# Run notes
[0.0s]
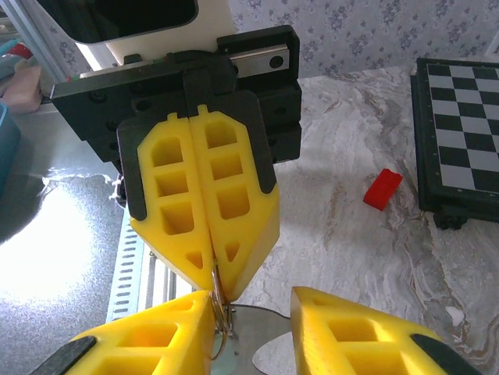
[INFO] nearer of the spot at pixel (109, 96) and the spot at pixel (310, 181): The spot at pixel (109, 96)
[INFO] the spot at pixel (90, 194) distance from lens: 51.6 centimeters
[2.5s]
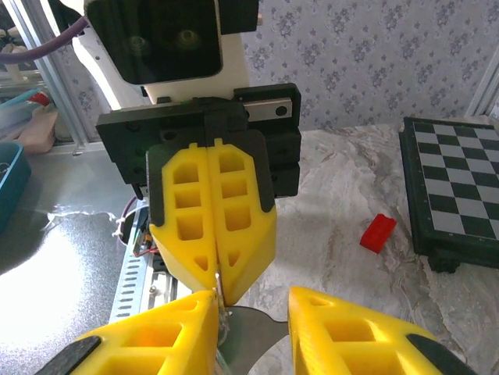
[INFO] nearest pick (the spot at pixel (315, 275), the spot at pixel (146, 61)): The spot at pixel (146, 61)
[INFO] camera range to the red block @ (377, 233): 47.0 centimeters
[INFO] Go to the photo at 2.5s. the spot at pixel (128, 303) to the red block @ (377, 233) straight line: 38.0 centimeters
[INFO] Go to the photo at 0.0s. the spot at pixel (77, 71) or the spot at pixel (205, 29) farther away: The spot at pixel (77, 71)
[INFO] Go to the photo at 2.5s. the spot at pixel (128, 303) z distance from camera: 42.3 centimeters
